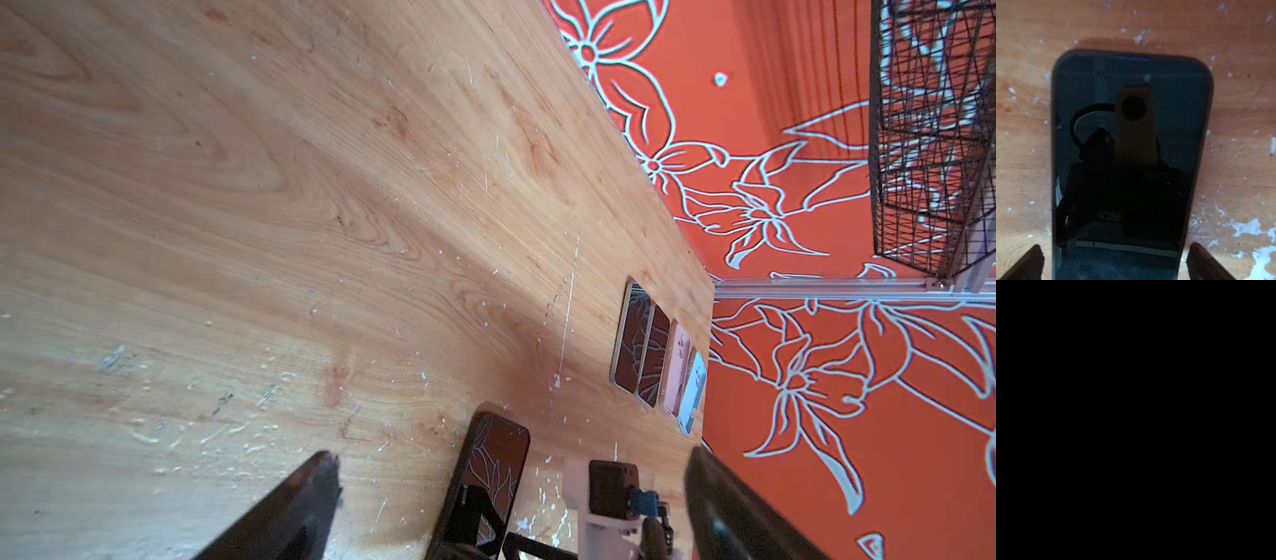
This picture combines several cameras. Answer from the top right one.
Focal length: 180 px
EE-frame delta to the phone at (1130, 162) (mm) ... right by 8; up by 41; forward by 19
